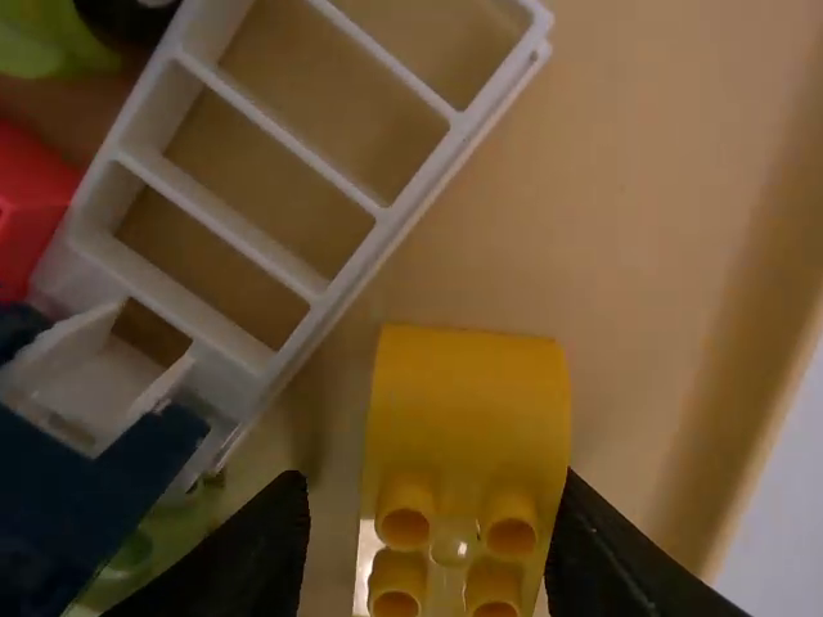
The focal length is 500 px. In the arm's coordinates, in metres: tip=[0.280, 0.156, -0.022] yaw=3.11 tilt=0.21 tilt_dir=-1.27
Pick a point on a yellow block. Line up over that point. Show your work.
Yellow block: at (472, 400)
Where the gripper would land: (425, 495)
Offset right in the picture ~ 0.008 m
Offset up in the picture ~ 0.025 m
Picture right, in the arm's axes = (cos(yaw), sin(yaw)) = (cos(3.11), sin(3.11)) = (-1.000, 0.032)
Picture up, in the arm's axes = (-sin(yaw), cos(yaw)) = (-0.032, -1.000)
Move = offset right * picture right + offset up * picture up = 0.008 * (-1.000, 0.032) + 0.025 * (-0.032, -1.000) = (-0.009, -0.025) m
Goal = tip + move = (0.280, 0.156) + (-0.009, -0.025) = (0.271, 0.131) m
Length of the move = sqrt((-0.009)**2 + (-0.025)**2) = 0.027 m
Lined up to begin with (within 0.02 m)? 0.027 >= 0.02, so no
